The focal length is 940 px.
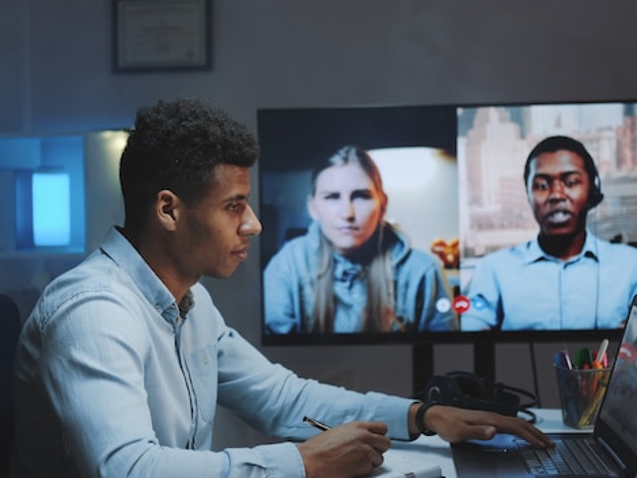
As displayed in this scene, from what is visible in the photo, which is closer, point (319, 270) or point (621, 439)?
point (621, 439)

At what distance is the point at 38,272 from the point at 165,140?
2.01 m

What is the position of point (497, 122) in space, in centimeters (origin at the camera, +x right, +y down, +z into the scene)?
(48, -31, 251)

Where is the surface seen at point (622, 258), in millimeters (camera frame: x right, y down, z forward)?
(804, 52, 2476)

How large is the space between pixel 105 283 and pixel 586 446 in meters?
0.86

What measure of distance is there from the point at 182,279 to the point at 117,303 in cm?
21

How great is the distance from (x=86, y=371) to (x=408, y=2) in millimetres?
2309

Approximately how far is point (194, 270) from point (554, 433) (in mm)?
744

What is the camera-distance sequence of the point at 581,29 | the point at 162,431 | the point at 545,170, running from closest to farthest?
the point at 162,431, the point at 545,170, the point at 581,29

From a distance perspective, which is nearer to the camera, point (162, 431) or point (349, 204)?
point (162, 431)

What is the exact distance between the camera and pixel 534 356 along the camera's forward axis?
312 centimetres

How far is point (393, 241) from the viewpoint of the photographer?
8.23ft

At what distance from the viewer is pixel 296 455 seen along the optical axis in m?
1.24

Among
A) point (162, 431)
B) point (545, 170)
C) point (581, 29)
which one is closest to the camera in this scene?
point (162, 431)

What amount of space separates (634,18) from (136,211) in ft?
7.30

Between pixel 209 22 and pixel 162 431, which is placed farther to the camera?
pixel 209 22

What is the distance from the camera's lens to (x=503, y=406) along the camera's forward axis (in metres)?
1.80

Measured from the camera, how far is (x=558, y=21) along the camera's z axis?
3.13 meters

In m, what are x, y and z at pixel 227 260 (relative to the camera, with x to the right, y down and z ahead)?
(-0.14, 0.03, 1.47)

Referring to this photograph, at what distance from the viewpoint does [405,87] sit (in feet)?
10.4

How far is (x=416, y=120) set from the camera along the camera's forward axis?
2.52m

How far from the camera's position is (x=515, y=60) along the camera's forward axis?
3143 mm

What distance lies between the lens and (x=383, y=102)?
3.17 meters
